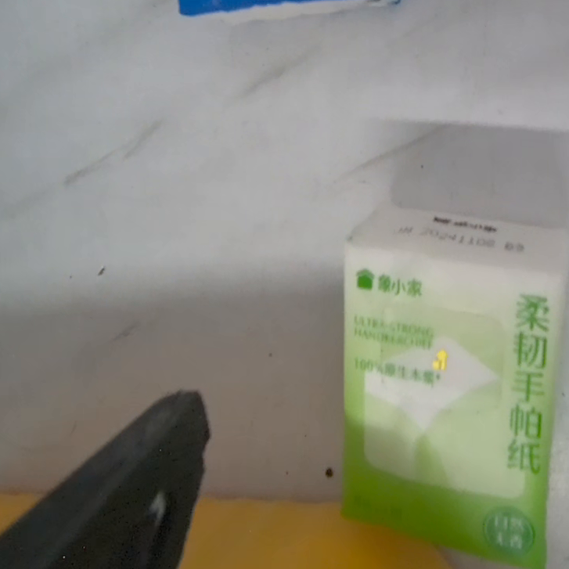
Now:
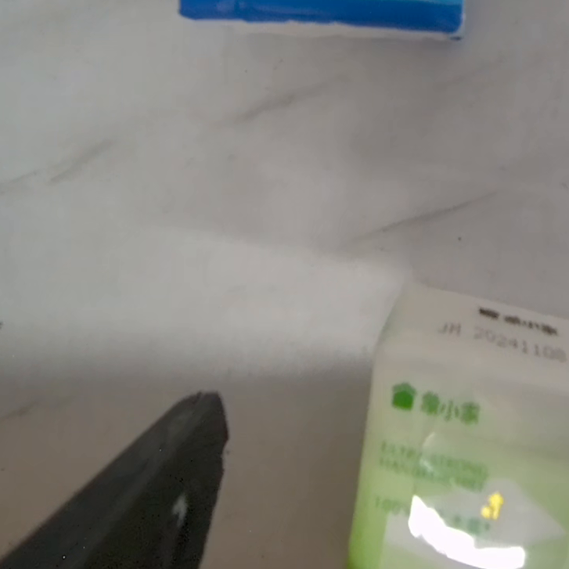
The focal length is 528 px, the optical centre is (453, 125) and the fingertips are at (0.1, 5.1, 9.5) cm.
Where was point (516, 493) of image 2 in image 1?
[456, 348]
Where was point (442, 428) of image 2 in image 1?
[396, 301]
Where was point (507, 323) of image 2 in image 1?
[455, 226]
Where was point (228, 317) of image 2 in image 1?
[257, 247]
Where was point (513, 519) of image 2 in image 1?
[456, 369]
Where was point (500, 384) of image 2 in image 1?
[438, 265]
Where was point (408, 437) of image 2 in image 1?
[372, 311]
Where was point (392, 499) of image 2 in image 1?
[366, 360]
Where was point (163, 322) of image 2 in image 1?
[212, 255]
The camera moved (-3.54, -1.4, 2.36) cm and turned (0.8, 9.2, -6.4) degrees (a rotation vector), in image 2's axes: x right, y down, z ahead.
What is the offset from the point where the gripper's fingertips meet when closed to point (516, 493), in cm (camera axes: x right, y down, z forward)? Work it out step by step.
In image 1: (456, 348)
Lens distortion: small
Corrected for the turn = (456, 348) rotated by (-0.8, -9.2, 6.4) degrees = (344, 355)
Disparity in x = 344 - 516 = -172 px
Pixels from centre = 344 - 453 = -109 px
Depth = (focal length × move right - pixels from centre × move ahead) / disparity = (528 × (-3.54) - (-109) × 2.36) / (-172) = (-1869.12 - (-257.24)) / (-172) = -1611.88 / (-172) = 9.4 cm
Right of the camera ≈ 1.1 cm
Down from the camera ≈ 6.1 cm
From the fingertips = (right, down, depth) - fingertips = (1.1, 6.1, 9.4) - (0.1, 5.1, 9.5) = (1.0, 1.0, -0.1) cm
Between the fingers? yes
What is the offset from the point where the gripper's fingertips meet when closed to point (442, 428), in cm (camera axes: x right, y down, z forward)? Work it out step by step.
In image 1: (396, 301)
Lens distortion: small
Corrected for the turn = (396, 301) rotated by (-0.8, -9.2, 6.4) degrees = (287, 303)
Disparity in x = 287 - 442 = -155 px
Pixels from centre = 287 - 453 = -166 px
Depth = (focal length × move right - pixels from centre × move ahead) / disparity = (528 × (-3.54) - (-166) × 2.36) / (-155) = (-1869.12 - (-391.76)) / (-155) = -1477.36 / (-155) = 9.5 cm
Right of the camera ≈ -0.2 cm
Down from the camera ≈ 5.1 cm
From the fingertips = (right, down, depth) - fingertips = (-0.2, 5.1, 9.5) - (0.1, 5.1, 9.5) = (-0.3, 0.0, 0.0) cm
Between the fingers? yes
